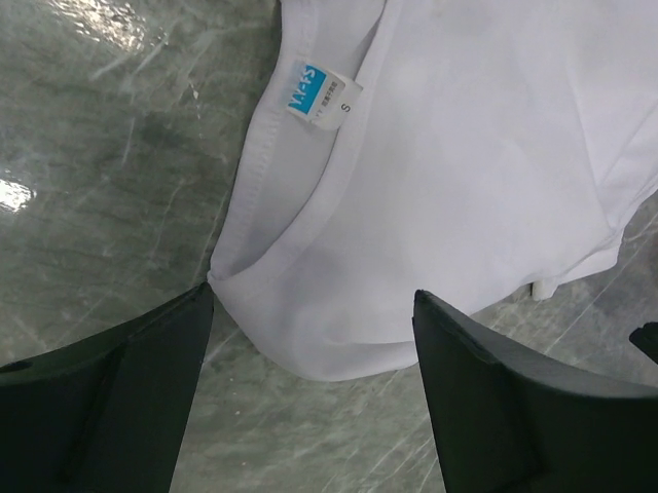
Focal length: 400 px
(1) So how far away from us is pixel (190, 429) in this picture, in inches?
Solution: Somewhere near 9.1 inches.
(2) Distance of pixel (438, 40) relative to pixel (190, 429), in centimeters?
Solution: 26.3 centimeters or so.
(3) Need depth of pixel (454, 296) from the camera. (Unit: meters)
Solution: That's 0.249 meters.
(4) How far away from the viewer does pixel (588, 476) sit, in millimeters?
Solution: Pixel (588, 476) sits about 55 millimeters away.
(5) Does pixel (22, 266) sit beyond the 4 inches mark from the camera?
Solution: yes
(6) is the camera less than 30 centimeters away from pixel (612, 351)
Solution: no
